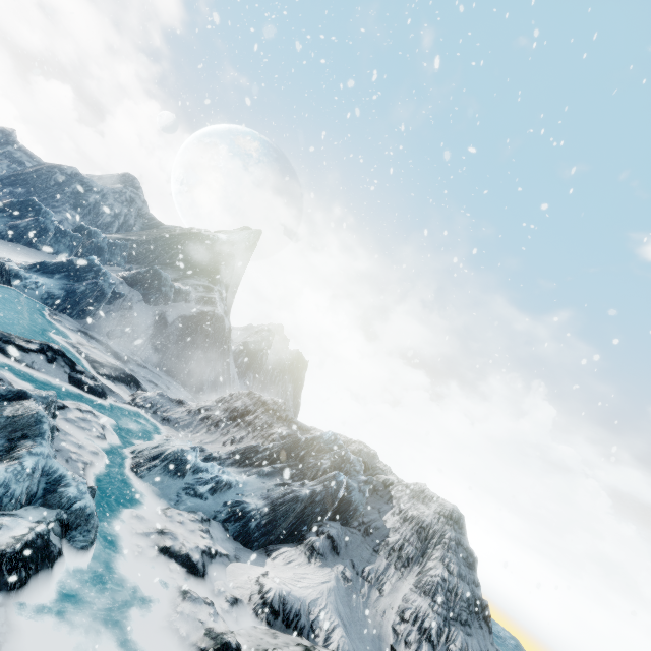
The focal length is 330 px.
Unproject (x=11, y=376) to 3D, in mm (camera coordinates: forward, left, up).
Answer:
(11648, 11230, -1838)

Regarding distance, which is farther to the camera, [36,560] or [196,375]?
[196,375]

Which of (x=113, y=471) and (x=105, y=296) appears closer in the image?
(x=113, y=471)

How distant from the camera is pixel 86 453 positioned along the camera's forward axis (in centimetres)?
1009

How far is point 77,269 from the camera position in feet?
111

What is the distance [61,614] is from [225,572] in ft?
15.6

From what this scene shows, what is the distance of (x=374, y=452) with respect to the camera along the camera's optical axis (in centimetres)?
2094

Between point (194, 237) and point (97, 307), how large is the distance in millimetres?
32361

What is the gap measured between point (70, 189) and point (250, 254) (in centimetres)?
4598

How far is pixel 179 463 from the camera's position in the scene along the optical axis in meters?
11.9

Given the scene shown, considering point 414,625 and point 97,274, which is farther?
point 97,274

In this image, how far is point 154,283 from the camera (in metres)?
42.5

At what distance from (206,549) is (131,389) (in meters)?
15.2

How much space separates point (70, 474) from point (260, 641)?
567 centimetres

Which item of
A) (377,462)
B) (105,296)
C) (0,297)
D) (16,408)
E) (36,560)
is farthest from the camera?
(105,296)

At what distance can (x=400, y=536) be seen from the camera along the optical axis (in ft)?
44.2

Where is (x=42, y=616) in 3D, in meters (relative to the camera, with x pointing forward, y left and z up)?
(5.15, 4.48, -4.61)

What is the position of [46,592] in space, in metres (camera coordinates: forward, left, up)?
(5.43, 4.65, -4.45)

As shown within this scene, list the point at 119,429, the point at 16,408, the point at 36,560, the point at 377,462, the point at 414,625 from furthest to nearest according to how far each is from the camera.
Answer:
the point at 377,462 > the point at 119,429 > the point at 414,625 > the point at 16,408 > the point at 36,560

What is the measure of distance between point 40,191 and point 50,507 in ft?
307

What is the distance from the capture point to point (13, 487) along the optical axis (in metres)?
6.27

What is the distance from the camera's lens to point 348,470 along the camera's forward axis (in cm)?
1645

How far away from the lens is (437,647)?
33.3 feet
